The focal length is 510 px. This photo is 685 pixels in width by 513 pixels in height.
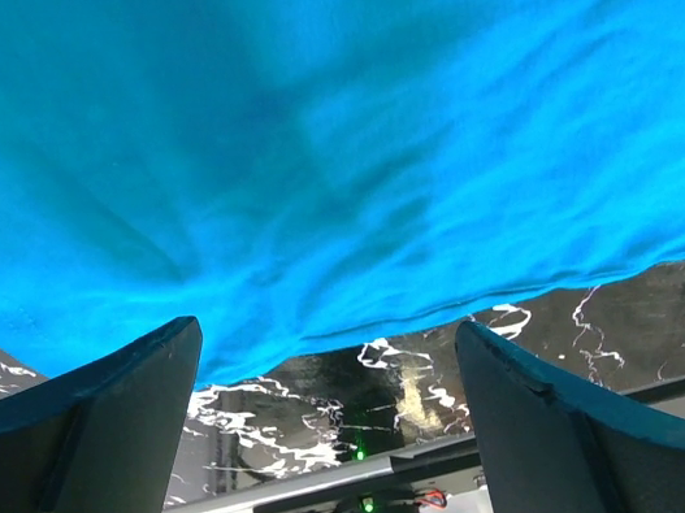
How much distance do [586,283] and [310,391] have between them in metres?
0.133

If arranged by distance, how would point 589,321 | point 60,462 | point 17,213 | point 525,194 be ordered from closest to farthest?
1. point 60,462
2. point 17,213
3. point 525,194
4. point 589,321

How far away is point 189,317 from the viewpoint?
0.142 m

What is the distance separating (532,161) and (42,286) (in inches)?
5.82

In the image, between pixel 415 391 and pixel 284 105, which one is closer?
pixel 284 105

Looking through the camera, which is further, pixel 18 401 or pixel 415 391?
pixel 415 391

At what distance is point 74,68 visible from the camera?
10.0cm

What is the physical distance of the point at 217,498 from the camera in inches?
14.91

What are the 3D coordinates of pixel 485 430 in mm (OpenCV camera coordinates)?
(34, 42, 121)

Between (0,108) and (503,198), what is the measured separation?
12.8cm

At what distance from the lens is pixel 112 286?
0.155 meters

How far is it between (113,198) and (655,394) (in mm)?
339

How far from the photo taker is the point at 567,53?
11.5 centimetres

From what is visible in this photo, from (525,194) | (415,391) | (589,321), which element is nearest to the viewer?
(525,194)

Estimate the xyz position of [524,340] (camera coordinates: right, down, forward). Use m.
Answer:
(0.083, 0.039, 0.232)

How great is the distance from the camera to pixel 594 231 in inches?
6.63

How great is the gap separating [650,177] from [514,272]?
0.052m

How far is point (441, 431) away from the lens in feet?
1.062

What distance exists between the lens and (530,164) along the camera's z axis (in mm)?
141

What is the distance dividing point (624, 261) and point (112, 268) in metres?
0.172

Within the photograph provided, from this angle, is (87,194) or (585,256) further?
(585,256)

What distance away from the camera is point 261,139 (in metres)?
0.121

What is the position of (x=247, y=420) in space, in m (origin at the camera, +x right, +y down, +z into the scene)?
(-0.050, 0.086, 0.263)
